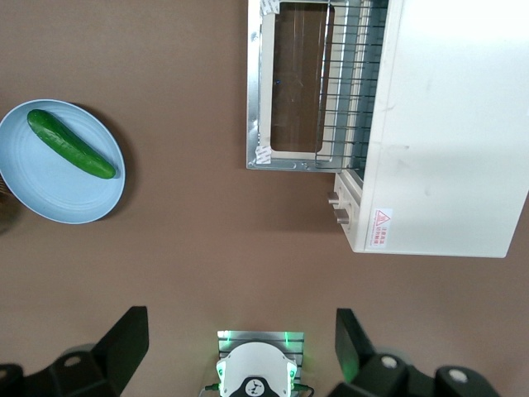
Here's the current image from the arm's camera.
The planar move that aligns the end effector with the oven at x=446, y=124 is 20.8 centimeters to the right and 11.0 centimeters up.
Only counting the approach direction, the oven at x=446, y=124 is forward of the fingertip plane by 21.5 centimeters.
